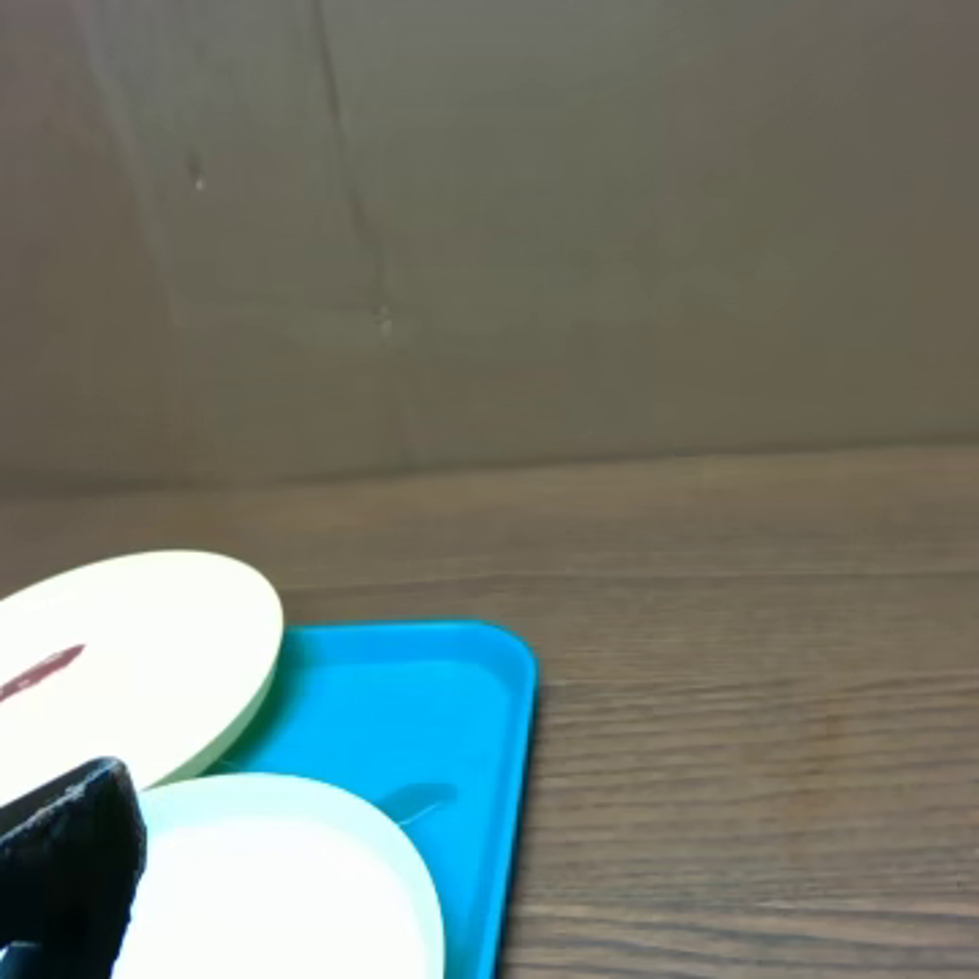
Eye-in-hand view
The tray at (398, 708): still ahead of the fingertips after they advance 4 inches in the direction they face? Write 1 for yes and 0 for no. 1
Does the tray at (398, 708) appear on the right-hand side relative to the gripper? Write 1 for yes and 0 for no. 0
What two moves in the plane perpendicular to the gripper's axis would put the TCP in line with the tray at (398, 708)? left 2.9 inches and down 7.2 inches
